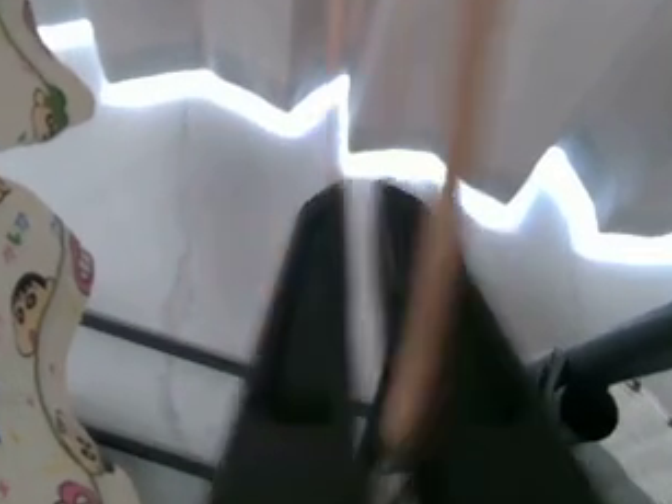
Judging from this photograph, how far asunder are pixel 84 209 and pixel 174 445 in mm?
384

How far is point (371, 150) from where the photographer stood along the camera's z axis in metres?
1.121

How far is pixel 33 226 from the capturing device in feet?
1.333

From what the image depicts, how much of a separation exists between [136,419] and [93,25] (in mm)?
572

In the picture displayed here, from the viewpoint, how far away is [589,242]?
3.801 ft

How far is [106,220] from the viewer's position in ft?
3.567

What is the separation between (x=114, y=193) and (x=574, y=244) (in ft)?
2.401

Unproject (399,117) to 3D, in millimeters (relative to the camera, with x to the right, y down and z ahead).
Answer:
(91, -196, 1034)

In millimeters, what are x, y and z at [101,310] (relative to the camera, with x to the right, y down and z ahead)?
(-348, 86, 1046)

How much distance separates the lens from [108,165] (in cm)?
110.5

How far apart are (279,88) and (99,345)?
46.7 centimetres

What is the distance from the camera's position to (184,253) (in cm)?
109.2

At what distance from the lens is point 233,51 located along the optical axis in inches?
40.60

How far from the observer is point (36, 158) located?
109.0cm

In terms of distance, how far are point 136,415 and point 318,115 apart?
1.760 ft

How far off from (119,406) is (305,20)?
23.35 inches

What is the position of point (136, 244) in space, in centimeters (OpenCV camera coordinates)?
(-30.7, -1.2, 108.5)

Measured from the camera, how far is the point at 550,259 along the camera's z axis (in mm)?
1132

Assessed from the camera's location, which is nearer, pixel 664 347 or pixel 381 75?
pixel 664 347
